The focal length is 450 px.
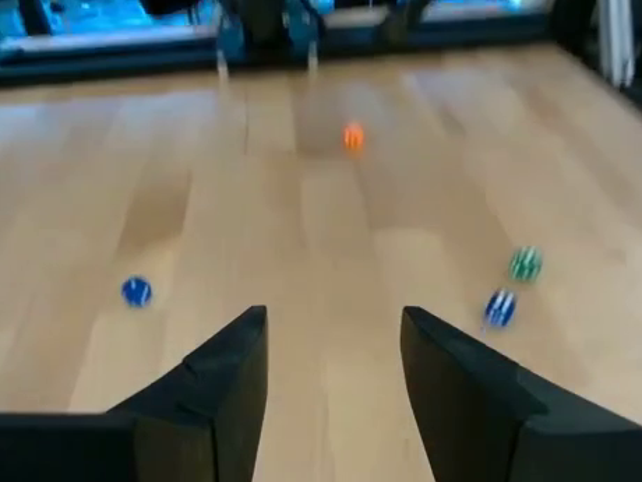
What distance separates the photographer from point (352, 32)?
0.582 meters

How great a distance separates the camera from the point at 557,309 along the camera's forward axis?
0.292 meters

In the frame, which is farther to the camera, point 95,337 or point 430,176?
point 430,176

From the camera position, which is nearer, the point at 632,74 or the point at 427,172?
the point at 427,172

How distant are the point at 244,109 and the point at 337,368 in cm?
32.4

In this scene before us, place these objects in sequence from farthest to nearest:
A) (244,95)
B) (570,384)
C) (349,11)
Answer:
(349,11) → (244,95) → (570,384)

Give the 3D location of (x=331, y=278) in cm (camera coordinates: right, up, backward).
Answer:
(0.6, -2.6, -30.8)

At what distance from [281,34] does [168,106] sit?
0.166 m

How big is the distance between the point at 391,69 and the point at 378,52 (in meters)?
0.035

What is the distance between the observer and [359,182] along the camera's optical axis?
1.274ft

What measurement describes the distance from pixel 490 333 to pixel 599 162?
231 mm

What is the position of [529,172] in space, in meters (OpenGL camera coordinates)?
(0.177, 0.058, -0.400)

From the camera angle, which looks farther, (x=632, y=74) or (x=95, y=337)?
(x=632, y=74)

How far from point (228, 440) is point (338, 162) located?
0.360 m

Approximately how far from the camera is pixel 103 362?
256 millimetres

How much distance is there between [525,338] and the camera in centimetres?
27.6

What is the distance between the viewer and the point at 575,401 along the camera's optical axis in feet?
0.217

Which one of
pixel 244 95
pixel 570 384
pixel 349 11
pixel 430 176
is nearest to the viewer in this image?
pixel 570 384

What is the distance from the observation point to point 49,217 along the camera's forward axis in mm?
351

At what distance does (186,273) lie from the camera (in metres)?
0.309

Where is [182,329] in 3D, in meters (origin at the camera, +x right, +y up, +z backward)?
(-0.087, -0.055, -0.275)

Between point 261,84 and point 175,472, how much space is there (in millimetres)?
529

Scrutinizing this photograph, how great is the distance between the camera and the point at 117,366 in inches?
9.99
